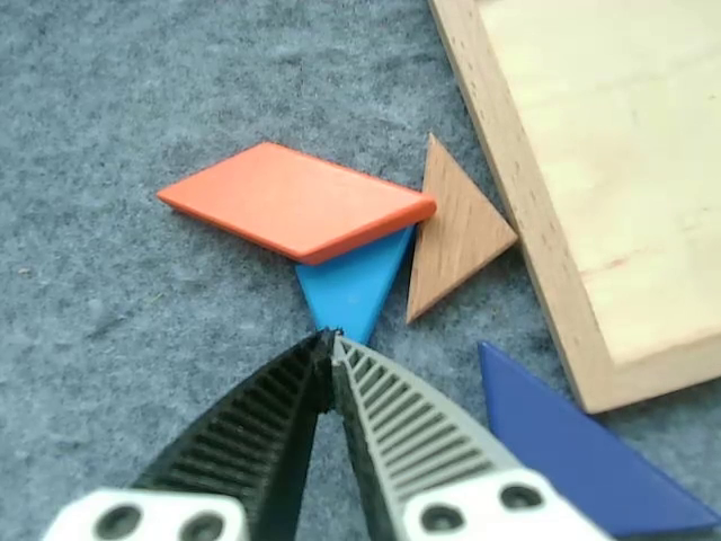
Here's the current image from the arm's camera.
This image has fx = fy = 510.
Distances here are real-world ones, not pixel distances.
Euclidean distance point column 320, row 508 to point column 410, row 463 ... 0.06 m
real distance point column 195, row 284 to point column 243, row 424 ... 0.06 m
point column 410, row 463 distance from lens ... 0.08 m
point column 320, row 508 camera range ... 0.13 m
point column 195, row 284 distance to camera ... 0.14 m
